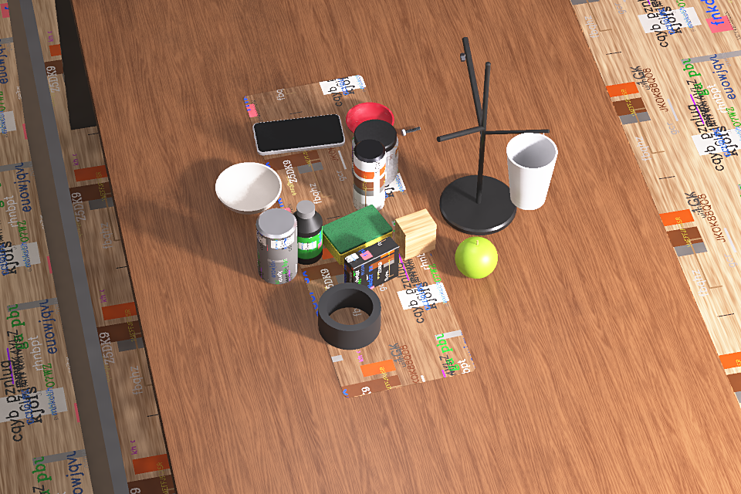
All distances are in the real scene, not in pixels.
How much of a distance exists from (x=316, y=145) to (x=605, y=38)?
4.438 feet

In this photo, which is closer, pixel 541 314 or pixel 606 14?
pixel 541 314

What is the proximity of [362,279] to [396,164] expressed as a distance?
0.858ft

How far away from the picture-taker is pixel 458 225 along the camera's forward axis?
3.90 m

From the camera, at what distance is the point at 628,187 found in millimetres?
3981

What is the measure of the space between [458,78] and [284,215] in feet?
1.79

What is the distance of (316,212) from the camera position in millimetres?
3811

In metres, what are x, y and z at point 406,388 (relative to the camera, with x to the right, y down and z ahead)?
(0.057, 0.224, 3.690)

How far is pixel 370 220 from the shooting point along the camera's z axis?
387.8cm

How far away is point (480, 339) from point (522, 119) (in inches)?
19.86

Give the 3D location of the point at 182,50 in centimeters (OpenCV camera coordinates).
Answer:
(-33.8, -35.3, 418.9)

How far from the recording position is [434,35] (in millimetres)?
4222

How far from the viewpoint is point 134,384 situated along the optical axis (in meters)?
4.54

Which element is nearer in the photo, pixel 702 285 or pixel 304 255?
pixel 304 255

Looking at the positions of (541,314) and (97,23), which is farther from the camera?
(97,23)

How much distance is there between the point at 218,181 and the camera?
3.93 meters

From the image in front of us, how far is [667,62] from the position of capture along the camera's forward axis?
514.6 cm
